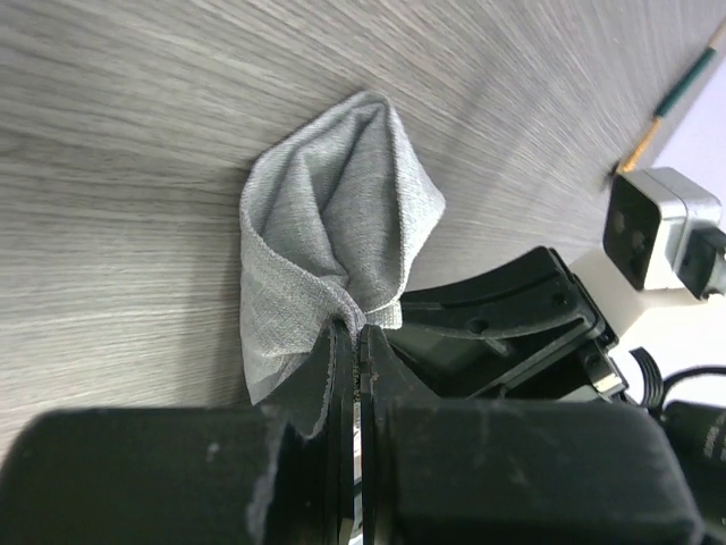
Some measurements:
- Would you say point (396,336) lies more than 50 centimetres from where the camera is?
- no
- Find which of point (626,293) and point (555,496) lies farther from the camera.
- point (626,293)
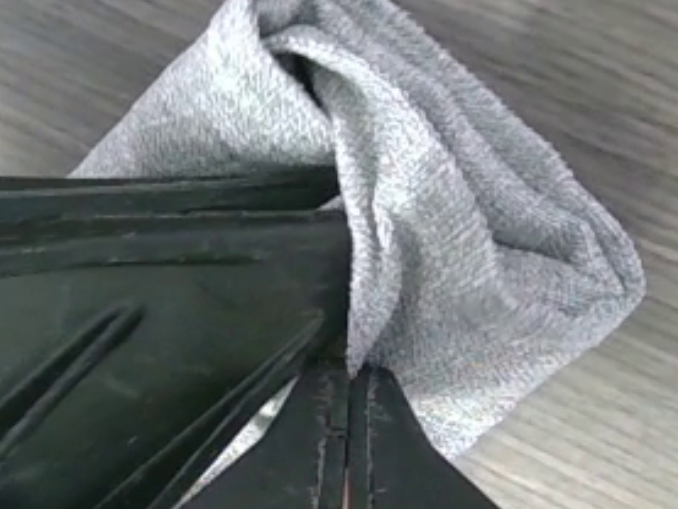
- Would you say point (152,116) lies more than 8 centimetres from where the camera is?
- yes
- Find which of point (652,478) and point (674,35) lies farther from the camera.
- point (652,478)
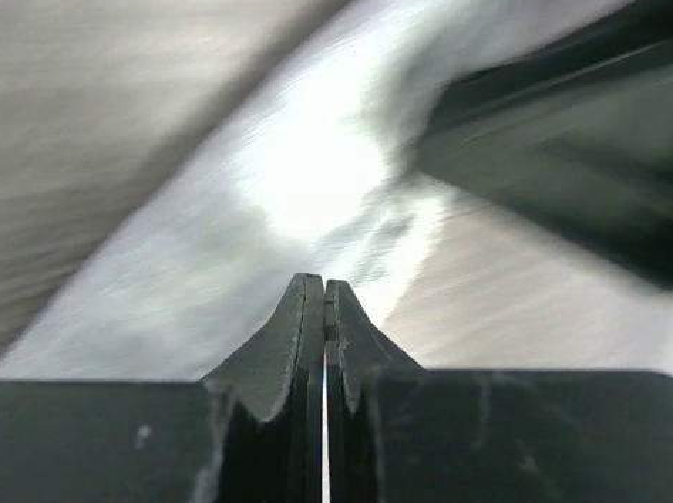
- Would you say point (636,326) lies more than 76 centimetres from where the camera is?
- no
- Find which of point (67,142) and point (444,269) lies farther from the camera.
- point (444,269)
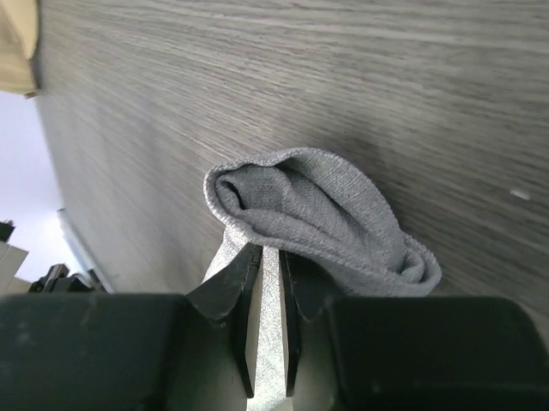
- Would you say point (443,158) lies more than 17 centimetres from where the camera is?
- no
- Find which of point (445,216) and point (533,142) lies farther from the camera.
- point (445,216)
